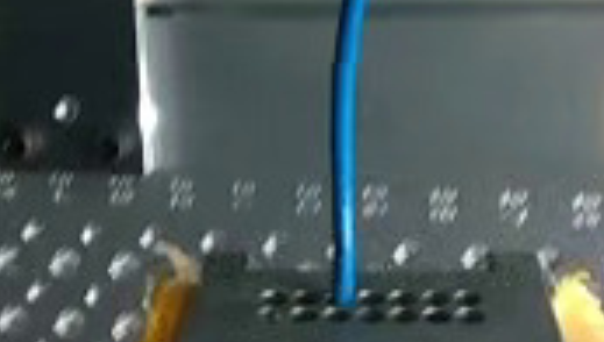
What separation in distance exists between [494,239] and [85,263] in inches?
5.04

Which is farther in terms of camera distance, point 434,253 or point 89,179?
point 89,179

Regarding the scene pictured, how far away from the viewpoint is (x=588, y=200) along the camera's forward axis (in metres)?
0.284

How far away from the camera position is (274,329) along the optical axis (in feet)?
0.362

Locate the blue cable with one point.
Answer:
(350,47)

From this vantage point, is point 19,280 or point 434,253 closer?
point 434,253

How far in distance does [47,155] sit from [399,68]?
0.112 m

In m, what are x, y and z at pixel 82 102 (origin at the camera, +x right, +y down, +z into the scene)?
(-0.065, -0.020, 0.318)

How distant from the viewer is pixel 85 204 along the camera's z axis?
0.327 m

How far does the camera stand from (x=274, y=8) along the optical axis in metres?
0.299

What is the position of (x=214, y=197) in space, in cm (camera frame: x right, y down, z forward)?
(-2.6, 0.8, 31.5)

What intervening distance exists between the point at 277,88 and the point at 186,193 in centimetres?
4.4

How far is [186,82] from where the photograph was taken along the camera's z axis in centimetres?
31.0

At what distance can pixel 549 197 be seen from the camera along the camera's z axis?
28.7 centimetres

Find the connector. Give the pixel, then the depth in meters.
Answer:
(371,329), 0.109 meters

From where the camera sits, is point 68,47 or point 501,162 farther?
point 68,47

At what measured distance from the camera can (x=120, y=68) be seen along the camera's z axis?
1.022 feet

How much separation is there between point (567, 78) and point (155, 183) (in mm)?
126

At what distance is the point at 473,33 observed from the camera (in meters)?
0.284
